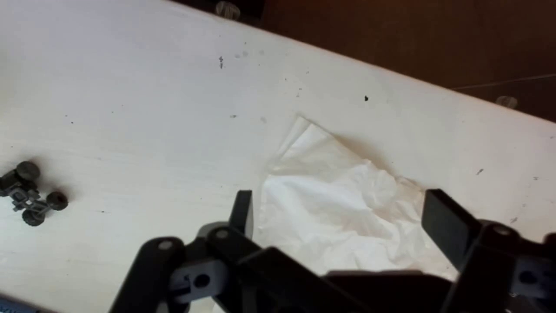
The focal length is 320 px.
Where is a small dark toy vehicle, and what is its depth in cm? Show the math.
Position in the image: (30, 193)
Endpoints: (10, 171), (47, 211)
Apparent size = √((47 − 10)² + (211 − 171)²) = 54 px
True size ≈ 3.4 cm
Distance = focal length × true size / apparent size = 320 × 3.4 / 54 = 20.1 cm
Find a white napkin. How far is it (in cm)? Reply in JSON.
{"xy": [348, 204], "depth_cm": 27.5}
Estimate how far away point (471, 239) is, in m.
0.122
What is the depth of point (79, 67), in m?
0.206
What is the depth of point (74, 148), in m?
0.218
